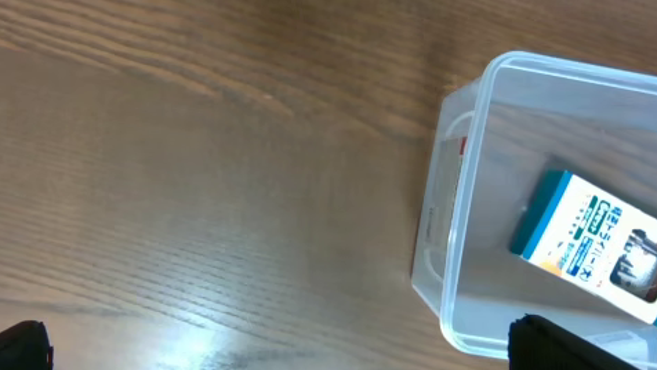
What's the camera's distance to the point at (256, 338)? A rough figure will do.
The point at (256, 338) sits about 36 cm away.
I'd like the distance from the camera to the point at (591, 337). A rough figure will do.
Its depth is about 38 cm.
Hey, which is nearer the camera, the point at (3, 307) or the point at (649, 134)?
The nearer one is the point at (3, 307).
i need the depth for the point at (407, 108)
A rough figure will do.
Maybe 37 cm.
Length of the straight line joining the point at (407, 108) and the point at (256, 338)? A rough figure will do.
Roughly 22 cm.
